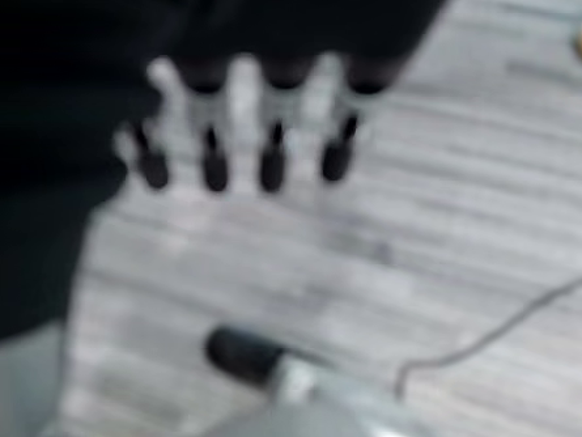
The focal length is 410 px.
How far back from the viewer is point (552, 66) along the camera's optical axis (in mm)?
746

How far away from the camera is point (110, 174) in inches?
5.38

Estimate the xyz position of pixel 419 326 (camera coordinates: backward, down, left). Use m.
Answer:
(-0.554, 0.144, -0.169)

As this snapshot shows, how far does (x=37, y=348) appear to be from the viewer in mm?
168

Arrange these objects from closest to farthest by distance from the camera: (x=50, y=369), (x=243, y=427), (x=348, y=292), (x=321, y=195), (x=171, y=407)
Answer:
1. (x=243, y=427)
2. (x=50, y=369)
3. (x=171, y=407)
4. (x=348, y=292)
5. (x=321, y=195)

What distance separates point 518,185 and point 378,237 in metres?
0.219

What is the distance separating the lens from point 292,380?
25.8 cm

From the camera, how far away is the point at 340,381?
237 millimetres

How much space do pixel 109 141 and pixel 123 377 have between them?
1.593 feet

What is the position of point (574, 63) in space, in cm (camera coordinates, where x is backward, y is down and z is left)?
(-74.7, -24.7, -45.7)

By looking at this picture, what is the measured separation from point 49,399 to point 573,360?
1.943 ft

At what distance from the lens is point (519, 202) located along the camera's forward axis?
2.079 feet

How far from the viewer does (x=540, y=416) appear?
0.506 metres

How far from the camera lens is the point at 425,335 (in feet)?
1.799

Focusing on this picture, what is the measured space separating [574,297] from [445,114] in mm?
326

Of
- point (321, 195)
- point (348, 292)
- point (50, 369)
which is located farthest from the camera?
point (321, 195)

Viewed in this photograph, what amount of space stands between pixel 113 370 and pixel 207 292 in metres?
0.165

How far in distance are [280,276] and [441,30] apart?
1.747 feet

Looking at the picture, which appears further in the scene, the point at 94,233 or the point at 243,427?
the point at 94,233

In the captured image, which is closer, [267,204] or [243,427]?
[243,427]

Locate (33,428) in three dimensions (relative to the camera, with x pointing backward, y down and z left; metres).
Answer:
(-0.189, 0.106, 0.130)

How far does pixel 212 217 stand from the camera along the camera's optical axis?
62.7 centimetres

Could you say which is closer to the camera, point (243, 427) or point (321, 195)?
point (243, 427)
